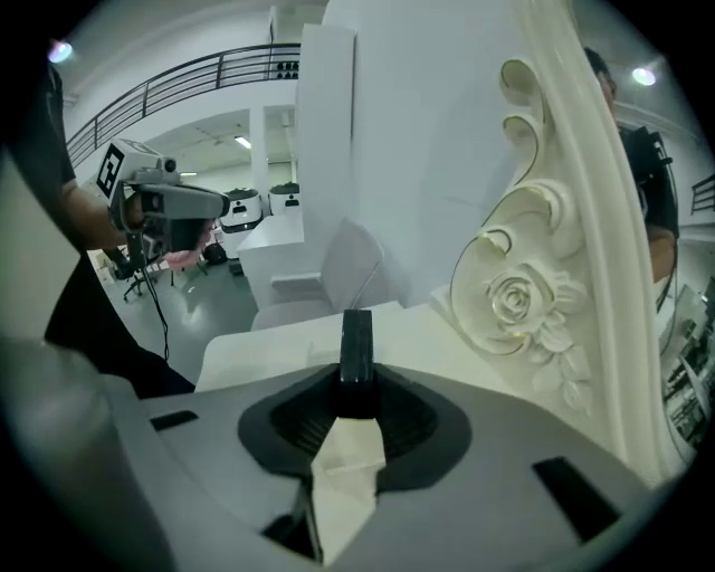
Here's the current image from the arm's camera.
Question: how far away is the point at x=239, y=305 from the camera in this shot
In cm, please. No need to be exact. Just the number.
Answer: 148

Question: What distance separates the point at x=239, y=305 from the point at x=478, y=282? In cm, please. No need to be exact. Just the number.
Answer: 186

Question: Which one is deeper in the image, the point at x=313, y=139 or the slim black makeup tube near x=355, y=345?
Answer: point at x=313, y=139

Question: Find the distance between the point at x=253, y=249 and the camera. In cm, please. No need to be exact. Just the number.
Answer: 76

